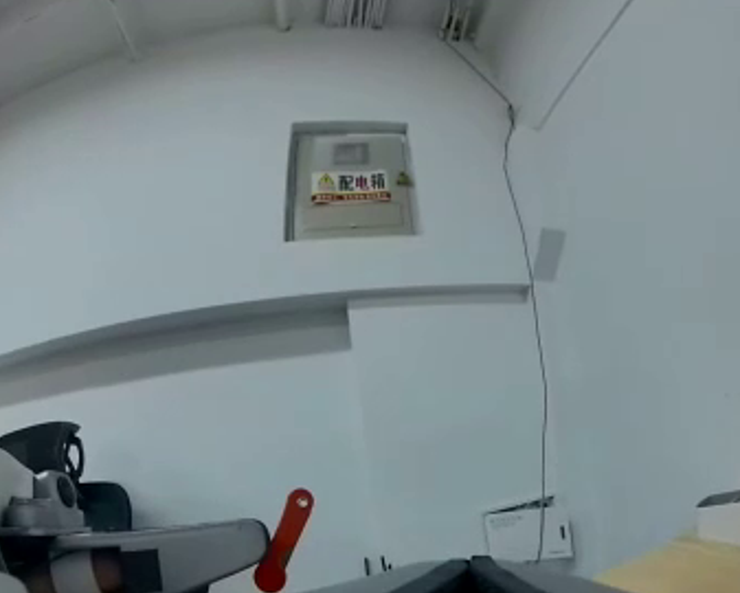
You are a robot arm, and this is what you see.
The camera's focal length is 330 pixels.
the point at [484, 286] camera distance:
114 centimeters
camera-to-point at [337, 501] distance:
100 centimeters
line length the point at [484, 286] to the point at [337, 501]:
90 centimeters
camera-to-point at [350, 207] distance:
128 centimeters
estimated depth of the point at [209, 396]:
115 centimeters
